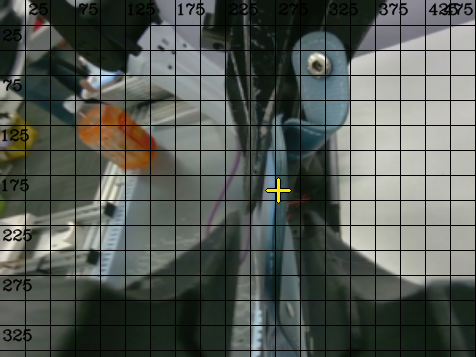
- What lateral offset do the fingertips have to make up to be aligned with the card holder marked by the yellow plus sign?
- right by 0.3 cm
